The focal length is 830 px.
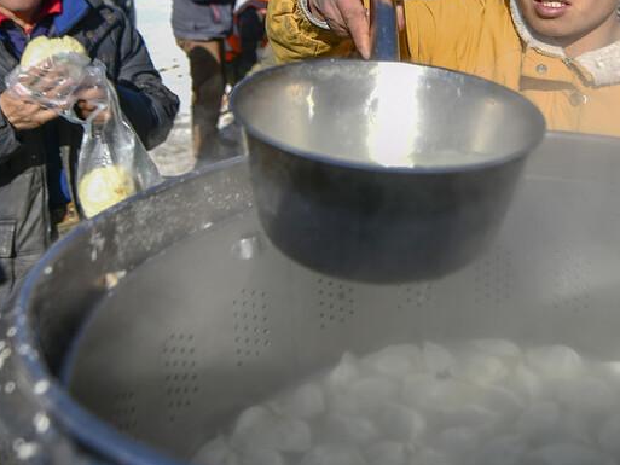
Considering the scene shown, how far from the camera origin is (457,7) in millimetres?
2013

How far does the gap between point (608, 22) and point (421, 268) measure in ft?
3.47

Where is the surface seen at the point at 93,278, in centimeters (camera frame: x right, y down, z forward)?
(-31, 6, 129)

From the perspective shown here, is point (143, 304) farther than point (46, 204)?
No

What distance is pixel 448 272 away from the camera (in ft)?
3.86

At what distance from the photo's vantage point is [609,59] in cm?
176

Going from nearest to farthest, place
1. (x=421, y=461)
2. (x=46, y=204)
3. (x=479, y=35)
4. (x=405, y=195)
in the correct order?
(x=405, y=195) < (x=421, y=461) < (x=479, y=35) < (x=46, y=204)

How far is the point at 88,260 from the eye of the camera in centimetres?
129

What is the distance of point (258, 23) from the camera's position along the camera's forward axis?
7.12m

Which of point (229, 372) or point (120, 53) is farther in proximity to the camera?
point (120, 53)

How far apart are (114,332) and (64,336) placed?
104 millimetres

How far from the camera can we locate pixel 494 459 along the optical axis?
49.9 inches

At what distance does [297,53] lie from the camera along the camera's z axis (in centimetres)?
195

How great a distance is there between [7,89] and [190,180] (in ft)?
2.59

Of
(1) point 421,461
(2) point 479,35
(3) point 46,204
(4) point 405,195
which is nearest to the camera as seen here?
(4) point 405,195

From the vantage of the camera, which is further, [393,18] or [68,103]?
[68,103]

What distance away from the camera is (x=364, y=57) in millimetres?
1609

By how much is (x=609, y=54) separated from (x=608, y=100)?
0.37ft

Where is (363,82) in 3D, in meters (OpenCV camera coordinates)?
(0.09, -0.26, 1.42)

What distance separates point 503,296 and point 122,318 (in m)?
0.76

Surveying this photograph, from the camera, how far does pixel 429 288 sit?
5.44 ft

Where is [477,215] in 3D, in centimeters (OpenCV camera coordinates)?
(22, -2, 110)

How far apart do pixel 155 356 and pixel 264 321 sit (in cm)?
24
